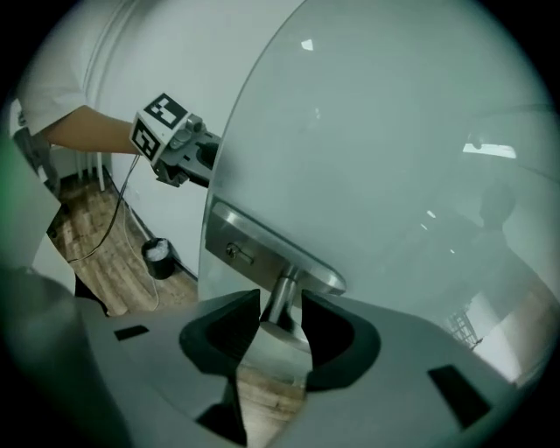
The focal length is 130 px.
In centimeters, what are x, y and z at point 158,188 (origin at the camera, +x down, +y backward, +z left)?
(-22.7, -64.8, 76.9)

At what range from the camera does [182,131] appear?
0.476 ft

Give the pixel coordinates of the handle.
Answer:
(278, 293)

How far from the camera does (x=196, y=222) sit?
26.81 inches

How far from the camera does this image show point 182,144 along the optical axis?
6.05 inches

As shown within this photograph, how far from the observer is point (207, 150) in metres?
0.194

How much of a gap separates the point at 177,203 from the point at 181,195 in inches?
2.93

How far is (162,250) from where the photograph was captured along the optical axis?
80.5 centimetres

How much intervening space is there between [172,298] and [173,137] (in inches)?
48.09

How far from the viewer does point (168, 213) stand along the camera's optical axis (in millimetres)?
716

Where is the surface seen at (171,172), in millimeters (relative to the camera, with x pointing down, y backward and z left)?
(-82, -167, 174)

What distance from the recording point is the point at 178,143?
14.9 cm

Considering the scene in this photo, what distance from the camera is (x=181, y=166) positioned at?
16.1cm

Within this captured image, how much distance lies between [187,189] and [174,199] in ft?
0.474
